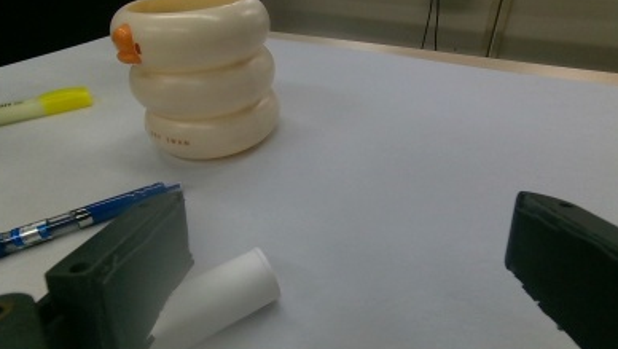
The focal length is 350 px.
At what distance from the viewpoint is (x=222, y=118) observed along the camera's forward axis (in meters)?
0.235

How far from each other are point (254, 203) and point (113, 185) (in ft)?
0.333

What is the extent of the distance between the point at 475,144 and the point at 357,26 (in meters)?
1.389

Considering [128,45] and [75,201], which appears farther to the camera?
[75,201]

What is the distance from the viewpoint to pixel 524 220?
0.261 ft

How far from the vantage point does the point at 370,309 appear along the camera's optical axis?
149 millimetres

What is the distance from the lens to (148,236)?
0.238 feet

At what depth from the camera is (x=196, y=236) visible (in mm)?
192

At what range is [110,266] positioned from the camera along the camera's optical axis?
62 mm

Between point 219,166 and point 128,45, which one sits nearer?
point 128,45

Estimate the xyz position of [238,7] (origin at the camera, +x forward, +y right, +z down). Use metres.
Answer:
(0.214, -0.043, -0.102)

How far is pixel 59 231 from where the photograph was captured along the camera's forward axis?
19.5 cm

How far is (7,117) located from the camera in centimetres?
31.4

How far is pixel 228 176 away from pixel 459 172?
153 mm

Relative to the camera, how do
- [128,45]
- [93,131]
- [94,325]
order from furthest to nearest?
[93,131] > [128,45] > [94,325]

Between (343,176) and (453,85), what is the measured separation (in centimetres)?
18.2

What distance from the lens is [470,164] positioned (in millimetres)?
231

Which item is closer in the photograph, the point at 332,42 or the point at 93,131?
the point at 93,131

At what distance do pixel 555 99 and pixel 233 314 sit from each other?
0.319 m

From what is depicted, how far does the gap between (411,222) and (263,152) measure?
4.73 inches

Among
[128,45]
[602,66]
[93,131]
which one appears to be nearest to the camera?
[128,45]

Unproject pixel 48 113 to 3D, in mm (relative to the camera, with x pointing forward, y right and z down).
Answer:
(329, -245, -57)

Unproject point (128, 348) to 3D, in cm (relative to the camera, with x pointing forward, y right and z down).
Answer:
(6.5, -3.4, 3.3)
